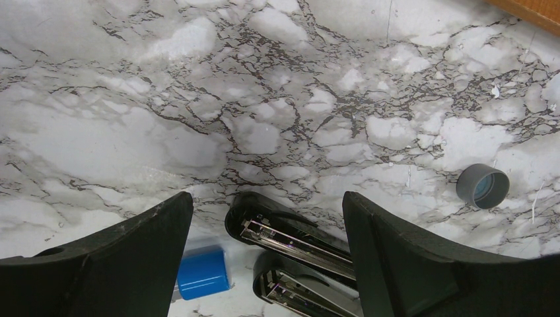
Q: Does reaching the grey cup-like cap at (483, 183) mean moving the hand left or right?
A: right
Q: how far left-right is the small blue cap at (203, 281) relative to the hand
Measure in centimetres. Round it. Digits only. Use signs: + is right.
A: -4
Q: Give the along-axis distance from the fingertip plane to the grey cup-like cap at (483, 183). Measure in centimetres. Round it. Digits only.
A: 5
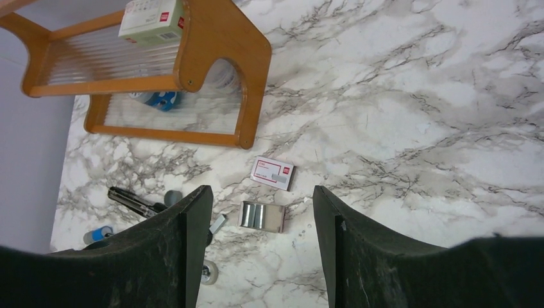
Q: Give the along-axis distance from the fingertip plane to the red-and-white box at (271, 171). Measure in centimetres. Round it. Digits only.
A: 17
